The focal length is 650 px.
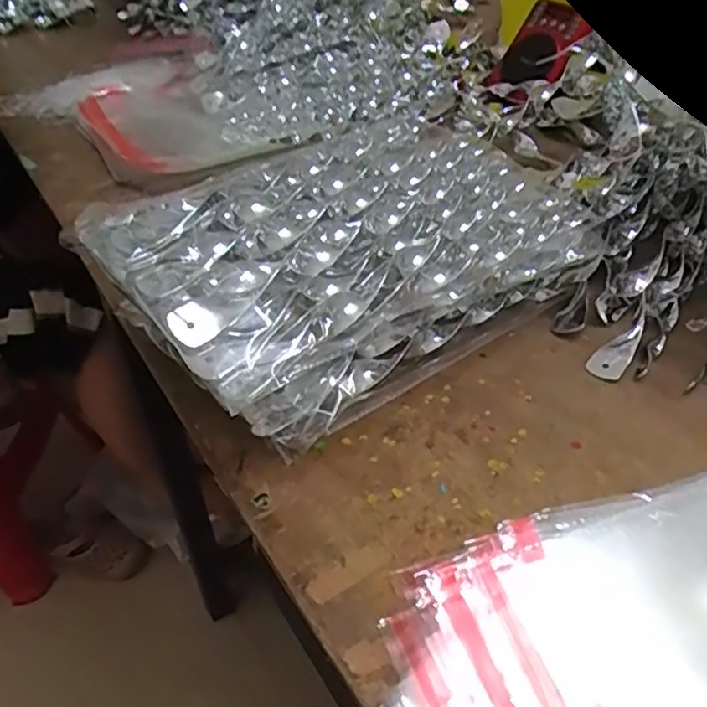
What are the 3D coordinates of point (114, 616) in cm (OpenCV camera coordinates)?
(-40.1, 44.1, 109.6)

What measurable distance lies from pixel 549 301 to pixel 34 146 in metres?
0.541

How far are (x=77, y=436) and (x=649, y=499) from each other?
0.924 meters

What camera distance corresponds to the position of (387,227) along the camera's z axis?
0.414m

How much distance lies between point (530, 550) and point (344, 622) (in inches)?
3.93

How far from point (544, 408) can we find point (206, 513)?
2.233 feet

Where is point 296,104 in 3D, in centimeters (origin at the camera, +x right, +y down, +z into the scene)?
(-6.6, -28.7, 75.2)

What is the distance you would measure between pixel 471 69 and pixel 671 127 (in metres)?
0.349

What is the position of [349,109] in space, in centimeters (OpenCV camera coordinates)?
(-0.4, -27.5, 73.7)

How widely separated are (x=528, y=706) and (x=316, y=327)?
0.680 feet

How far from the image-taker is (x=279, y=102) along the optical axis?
0.785 metres

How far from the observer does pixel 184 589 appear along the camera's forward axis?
1095 mm

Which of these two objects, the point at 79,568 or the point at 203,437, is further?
the point at 79,568

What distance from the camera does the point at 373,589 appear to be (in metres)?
0.333

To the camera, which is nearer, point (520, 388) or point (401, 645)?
point (401, 645)

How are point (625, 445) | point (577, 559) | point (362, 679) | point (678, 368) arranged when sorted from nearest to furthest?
point (362, 679) → point (577, 559) → point (625, 445) → point (678, 368)

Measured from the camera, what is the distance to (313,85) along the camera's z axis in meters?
0.785

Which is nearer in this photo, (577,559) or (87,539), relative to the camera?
(577,559)

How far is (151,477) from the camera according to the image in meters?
0.989

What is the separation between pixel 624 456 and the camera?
40.1cm

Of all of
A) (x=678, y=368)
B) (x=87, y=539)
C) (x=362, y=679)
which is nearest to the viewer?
(x=362, y=679)

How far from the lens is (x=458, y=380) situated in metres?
0.448

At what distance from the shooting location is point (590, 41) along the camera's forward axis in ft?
1.902
